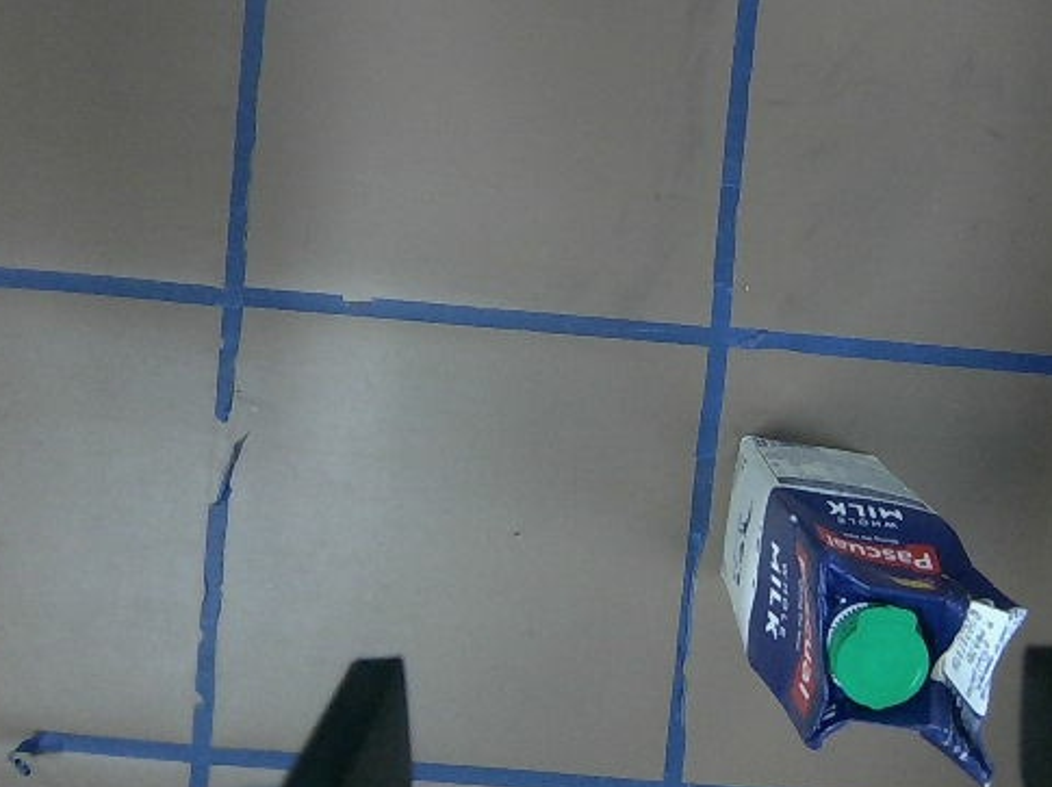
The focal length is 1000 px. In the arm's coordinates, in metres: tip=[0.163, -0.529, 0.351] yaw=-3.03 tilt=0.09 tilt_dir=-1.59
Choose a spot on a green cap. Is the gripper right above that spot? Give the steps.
Green cap: at (877, 651)
Spot straight below the gripper: (652, 423)
Error right in the picture ~ 0.067 m
Error up in the picture ~ -0.053 m
Picture right, in the arm's axes = (cos(yaw), sin(yaw)) = (cos(-3.03), sin(-3.03)) = (-0.994, -0.111)
Picture up, in the arm's axes = (-sin(yaw), cos(yaw)) = (0.111, -0.994)
Move = error right * picture right + error up * picture up = 0.067 * (-0.994, -0.111) + (-0.053) * (0.111, -0.994) = (-0.072, 0.045) m
New position = tip + move = (0.163, -0.529) + (-0.072, 0.045) = (0.091, -0.484) m
Distance to move = sqrt((-0.072)**2 + 0.045**2) = 0.085 m
Lined up (within 0.02 m)? 0.085 >= 0.02, so no
